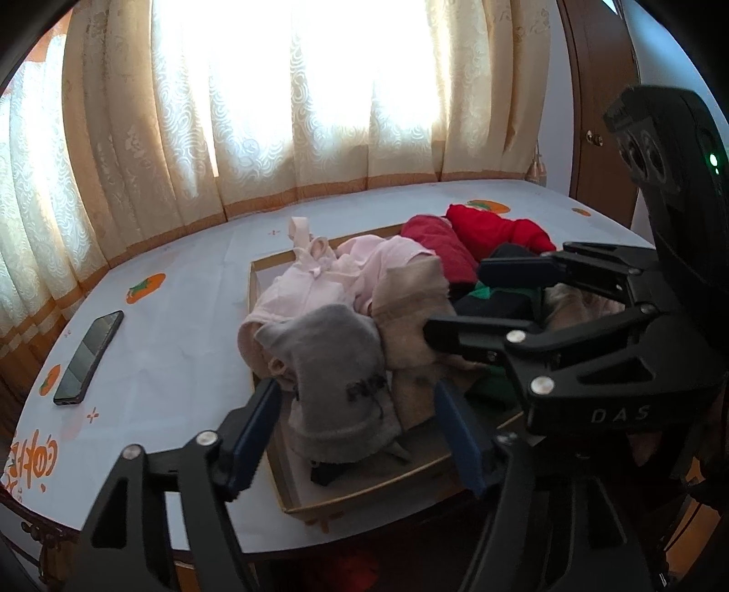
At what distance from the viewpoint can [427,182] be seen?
0.588 m

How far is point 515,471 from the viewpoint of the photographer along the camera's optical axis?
0.181ft

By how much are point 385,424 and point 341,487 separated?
46mm

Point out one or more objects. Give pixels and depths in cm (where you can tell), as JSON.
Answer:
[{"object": "grey garment", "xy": [328, 364], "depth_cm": 11.6}, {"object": "counter", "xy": [182, 301], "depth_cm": 29.8}, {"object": "phone", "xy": [89, 360]}, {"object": "shallow wooden drawer", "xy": [292, 494], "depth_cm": 12.6}]

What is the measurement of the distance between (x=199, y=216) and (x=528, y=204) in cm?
67.6

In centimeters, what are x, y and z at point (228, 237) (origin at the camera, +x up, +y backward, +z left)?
(13.2, -44.5, 22.8)

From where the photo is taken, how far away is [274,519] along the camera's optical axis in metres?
0.116

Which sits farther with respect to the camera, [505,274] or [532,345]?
[505,274]

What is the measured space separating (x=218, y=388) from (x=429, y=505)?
16.8 centimetres

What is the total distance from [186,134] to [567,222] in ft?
2.377

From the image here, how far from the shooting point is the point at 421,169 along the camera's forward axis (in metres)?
0.562

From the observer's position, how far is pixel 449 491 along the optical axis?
12.0 cm

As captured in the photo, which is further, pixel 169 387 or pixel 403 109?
pixel 403 109

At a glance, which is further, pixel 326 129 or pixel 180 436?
pixel 326 129

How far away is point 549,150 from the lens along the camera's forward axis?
0.630m

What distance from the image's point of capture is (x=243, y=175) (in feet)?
1.532

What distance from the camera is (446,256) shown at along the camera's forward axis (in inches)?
8.75

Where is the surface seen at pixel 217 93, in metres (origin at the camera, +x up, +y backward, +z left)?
(0.392, -0.338, 0.251)
